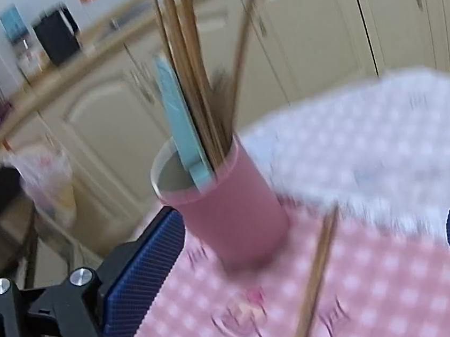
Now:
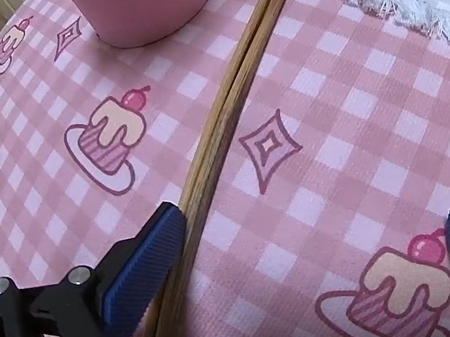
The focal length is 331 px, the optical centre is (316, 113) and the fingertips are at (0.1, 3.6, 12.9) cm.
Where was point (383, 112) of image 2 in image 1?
[393, 290]
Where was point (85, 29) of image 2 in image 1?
[210, 254]
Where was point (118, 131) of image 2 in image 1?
[248, 315]
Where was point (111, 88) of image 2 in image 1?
[237, 290]
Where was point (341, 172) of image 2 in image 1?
[372, 325]
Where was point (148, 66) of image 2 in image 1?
[258, 277]
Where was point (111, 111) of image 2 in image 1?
[240, 304]
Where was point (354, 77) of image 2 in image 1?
[377, 273]
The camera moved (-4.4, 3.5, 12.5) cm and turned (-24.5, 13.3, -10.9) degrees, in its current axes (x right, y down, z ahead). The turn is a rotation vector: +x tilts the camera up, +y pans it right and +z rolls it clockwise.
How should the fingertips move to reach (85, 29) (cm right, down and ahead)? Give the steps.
Match in image 1: (210, 254)
Lens distortion: too large to triangulate
Depth ≈ 16.7 cm
Right of the camera ≈ -14.7 cm
Down from the camera ≈ -5.4 cm
From the fingertips = (right, down, depth) - fingertips = (-14.7, -5.4, 16.7) - (0.1, 3.6, 12.9) = (-14.8, -9.0, 3.8) cm
Would closing now pinch that exact spot? no
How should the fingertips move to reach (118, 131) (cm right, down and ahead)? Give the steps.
Match in image 1: (248, 315)
Lens distortion: too large to triangulate
Depth ≈ 13.6 cm
Right of the camera ≈ -9.4 cm
Down from the camera ≈ 0.9 cm
From the fingertips = (right, down, depth) - fingertips = (-9.4, 0.9, 13.6) - (0.1, 3.6, 12.9) = (-9.5, -2.7, 0.7) cm
Would closing now pinch that exact spot? no
